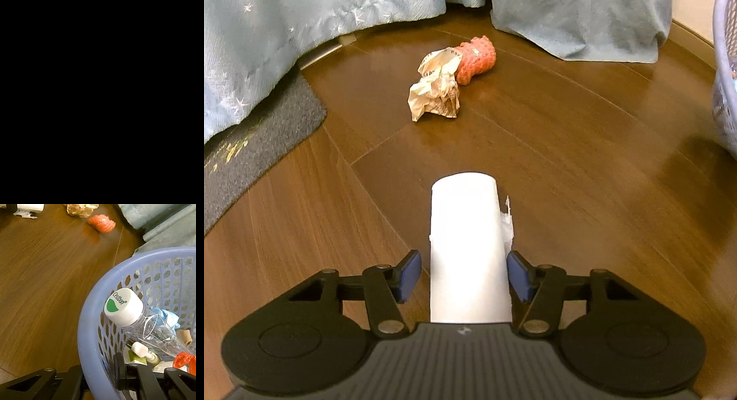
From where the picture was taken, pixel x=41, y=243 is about 26cm away.
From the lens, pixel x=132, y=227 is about 68cm away.
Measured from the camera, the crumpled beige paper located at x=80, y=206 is 36cm away.
